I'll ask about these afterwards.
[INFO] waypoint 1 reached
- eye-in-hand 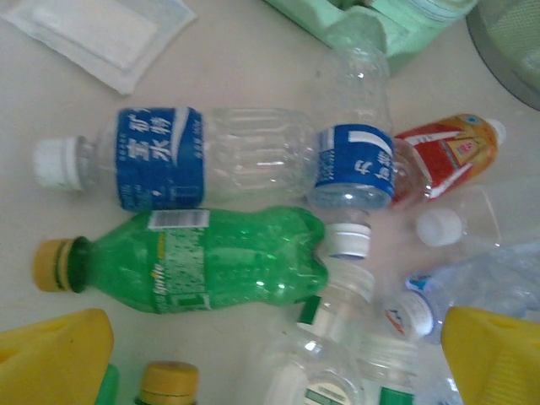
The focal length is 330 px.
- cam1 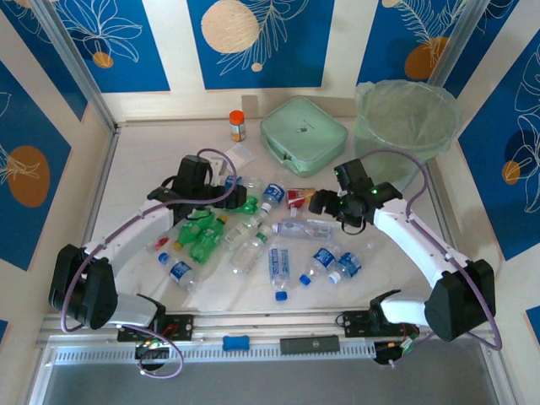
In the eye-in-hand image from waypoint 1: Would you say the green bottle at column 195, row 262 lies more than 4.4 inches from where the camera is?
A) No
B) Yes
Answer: B) Yes
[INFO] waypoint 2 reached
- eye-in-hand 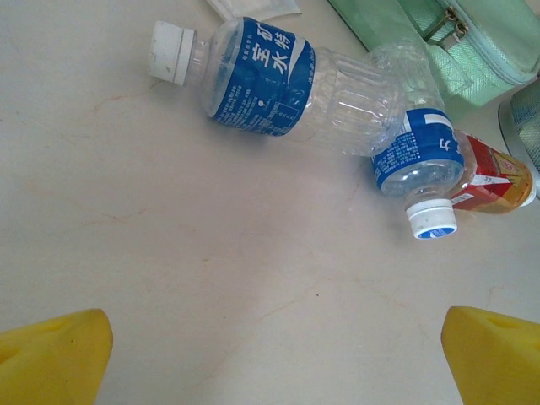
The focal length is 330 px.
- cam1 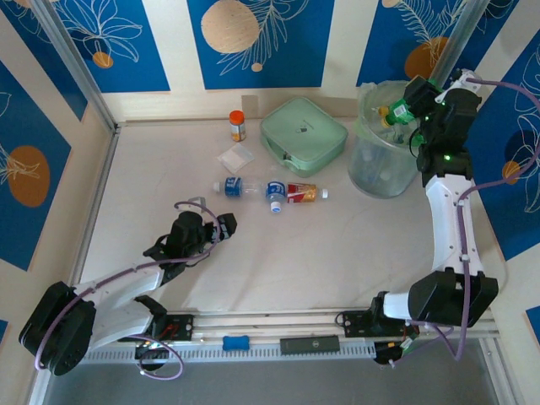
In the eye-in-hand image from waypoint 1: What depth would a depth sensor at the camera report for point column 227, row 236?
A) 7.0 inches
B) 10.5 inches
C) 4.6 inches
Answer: A) 7.0 inches
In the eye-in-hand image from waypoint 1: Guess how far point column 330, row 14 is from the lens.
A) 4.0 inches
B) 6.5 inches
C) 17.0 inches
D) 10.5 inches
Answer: D) 10.5 inches
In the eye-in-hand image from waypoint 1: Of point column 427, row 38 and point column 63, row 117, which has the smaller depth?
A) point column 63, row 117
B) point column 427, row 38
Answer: A) point column 63, row 117
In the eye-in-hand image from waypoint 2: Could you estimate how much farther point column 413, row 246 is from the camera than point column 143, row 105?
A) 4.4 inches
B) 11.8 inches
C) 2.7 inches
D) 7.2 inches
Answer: C) 2.7 inches
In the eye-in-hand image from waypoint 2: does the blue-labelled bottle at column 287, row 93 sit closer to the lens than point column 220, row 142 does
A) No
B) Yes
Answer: B) Yes
